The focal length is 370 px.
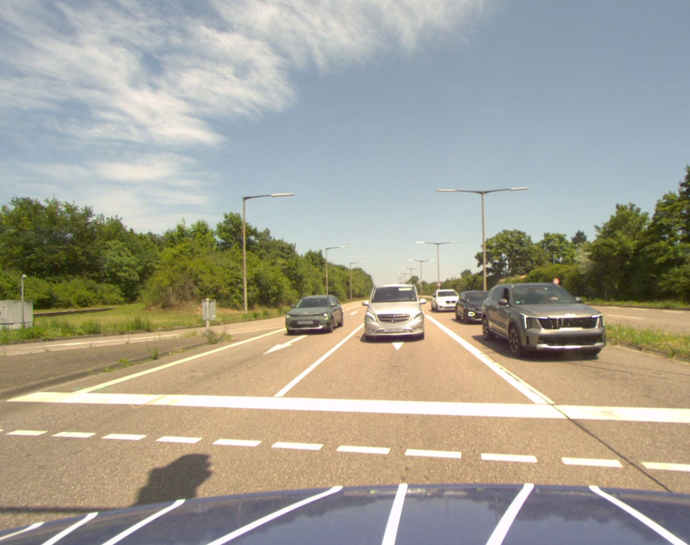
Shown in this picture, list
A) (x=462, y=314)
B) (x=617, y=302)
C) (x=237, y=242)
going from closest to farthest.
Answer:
(x=462, y=314), (x=617, y=302), (x=237, y=242)

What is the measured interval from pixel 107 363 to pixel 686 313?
25354 mm

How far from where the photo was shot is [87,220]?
53.8 m

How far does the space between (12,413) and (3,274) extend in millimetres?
44091

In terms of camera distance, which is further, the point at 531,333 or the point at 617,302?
the point at 617,302

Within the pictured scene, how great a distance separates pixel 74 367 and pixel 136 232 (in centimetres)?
6479

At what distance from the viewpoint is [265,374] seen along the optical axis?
8.32 metres

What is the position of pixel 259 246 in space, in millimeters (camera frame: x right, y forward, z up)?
(-8526, 41775, 2562)

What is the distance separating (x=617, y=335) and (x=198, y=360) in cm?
1121

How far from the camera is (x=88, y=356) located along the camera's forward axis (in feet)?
38.6

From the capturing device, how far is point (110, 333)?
18833 mm

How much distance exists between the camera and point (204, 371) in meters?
9.14

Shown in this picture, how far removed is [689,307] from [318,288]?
1774 inches

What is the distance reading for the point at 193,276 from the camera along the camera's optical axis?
34.2 metres

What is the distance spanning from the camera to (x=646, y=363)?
675 centimetres

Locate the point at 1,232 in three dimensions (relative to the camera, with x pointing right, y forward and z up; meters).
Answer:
(-42.83, 55.94, 4.64)

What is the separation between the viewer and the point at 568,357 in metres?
7.66

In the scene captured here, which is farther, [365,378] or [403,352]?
[403,352]

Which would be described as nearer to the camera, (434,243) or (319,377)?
(319,377)

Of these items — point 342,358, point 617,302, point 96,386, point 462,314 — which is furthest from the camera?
point 617,302

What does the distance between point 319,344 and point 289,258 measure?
4106cm

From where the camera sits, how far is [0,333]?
19388mm

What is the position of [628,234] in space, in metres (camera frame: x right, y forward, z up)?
(24.82, 29.05, 3.39)
